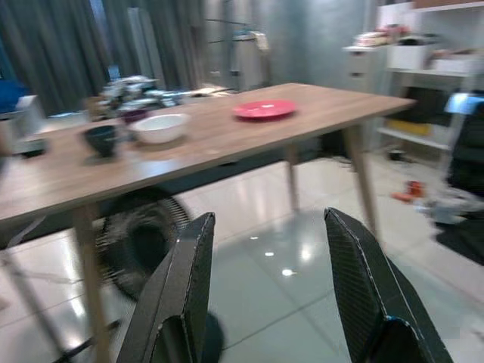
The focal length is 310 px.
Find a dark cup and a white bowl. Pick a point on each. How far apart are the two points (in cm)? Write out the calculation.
Dark cup: pixel (101, 141), depth: about 72.4 cm
White bowl: pixel (159, 126), depth: about 84.5 cm
Gap across the image: about 11.7 cm
Depth gap = 84.5 - 72.4 = 12.1 cm
Straight-line distance = sqrt(gap across the image^2 + depth gap^2) = sqrt(11.7^2 + 12.1^2) = 16.8 cm
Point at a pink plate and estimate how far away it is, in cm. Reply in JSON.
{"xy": [263, 110], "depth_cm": 97.4}
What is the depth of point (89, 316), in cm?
71.2
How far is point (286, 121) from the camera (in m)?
0.86
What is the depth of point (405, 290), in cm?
7.0
